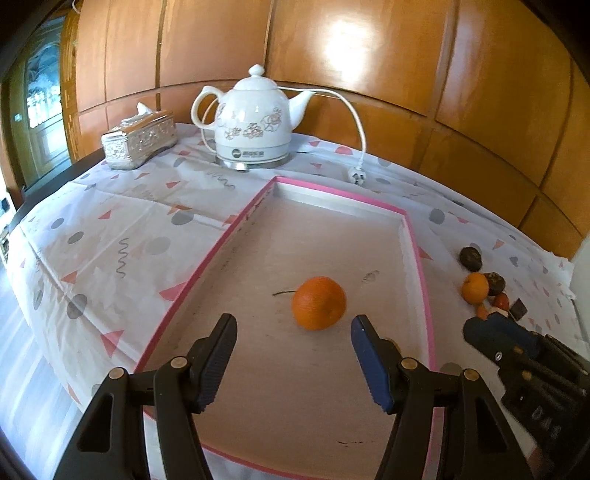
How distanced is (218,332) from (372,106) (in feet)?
1.664

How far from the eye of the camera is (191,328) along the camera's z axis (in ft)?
0.516

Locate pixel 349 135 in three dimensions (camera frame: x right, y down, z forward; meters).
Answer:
(0.126, -0.272, 0.447)

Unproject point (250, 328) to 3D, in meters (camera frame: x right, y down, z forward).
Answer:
(-0.032, 0.055, 0.166)

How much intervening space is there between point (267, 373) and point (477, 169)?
23.11 inches

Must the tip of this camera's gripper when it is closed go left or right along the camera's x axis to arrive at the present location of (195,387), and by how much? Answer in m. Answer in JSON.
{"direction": "left", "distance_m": 0.032}

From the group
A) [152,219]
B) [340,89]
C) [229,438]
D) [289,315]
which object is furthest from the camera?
[340,89]

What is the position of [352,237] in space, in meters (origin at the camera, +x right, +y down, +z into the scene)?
(0.070, -0.022, 0.262)

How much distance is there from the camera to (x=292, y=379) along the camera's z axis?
0.462 feet

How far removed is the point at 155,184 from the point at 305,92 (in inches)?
12.39

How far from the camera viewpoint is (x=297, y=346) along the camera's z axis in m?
0.160

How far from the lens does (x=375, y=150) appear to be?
45.0 centimetres

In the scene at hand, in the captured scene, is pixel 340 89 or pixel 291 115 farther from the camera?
pixel 340 89

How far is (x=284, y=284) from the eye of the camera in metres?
0.201

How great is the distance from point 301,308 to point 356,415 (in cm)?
8.8

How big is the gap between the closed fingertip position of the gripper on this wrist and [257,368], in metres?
0.052

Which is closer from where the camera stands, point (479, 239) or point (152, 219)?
point (152, 219)

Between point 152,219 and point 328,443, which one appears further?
point 152,219

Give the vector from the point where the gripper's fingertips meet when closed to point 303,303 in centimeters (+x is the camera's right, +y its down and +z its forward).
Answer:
(0.8, -0.3, 2.2)

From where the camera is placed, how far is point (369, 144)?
1.466 ft

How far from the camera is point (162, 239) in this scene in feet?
0.755

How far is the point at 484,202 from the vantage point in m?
0.409

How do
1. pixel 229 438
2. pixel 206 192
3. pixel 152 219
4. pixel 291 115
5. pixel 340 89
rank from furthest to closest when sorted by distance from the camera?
1. pixel 340 89
2. pixel 291 115
3. pixel 206 192
4. pixel 152 219
5. pixel 229 438

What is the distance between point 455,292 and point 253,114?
1.297ft

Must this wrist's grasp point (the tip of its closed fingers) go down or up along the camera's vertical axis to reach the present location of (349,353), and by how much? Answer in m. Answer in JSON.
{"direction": "down", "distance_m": 0.040}

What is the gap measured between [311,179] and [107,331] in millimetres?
331

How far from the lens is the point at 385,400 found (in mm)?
62
